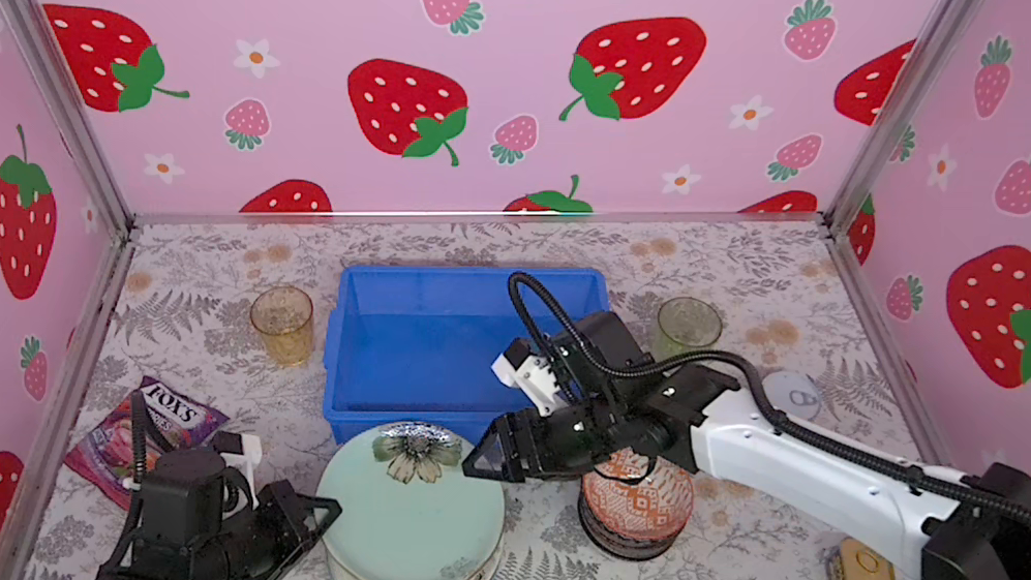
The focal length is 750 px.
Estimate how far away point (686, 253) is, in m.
1.200
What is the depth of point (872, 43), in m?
1.057
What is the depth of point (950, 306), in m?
1.012
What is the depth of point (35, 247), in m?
1.039
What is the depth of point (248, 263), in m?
1.189
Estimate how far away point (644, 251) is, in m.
1.199
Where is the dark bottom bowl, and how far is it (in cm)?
(618, 546), 81.5 cm
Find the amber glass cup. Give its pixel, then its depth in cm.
(284, 329), 97.7 cm
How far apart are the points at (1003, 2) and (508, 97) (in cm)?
62.6
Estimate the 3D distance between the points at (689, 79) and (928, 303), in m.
0.464
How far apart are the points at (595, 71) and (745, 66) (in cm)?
21.5
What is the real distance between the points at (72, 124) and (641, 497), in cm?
92.8
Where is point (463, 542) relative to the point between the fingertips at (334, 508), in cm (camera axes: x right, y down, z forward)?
13.4, 2.9, -2.1
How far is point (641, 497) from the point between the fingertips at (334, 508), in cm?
34.5
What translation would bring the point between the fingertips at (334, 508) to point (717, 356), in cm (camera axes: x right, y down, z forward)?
35.2, -17.0, -12.9
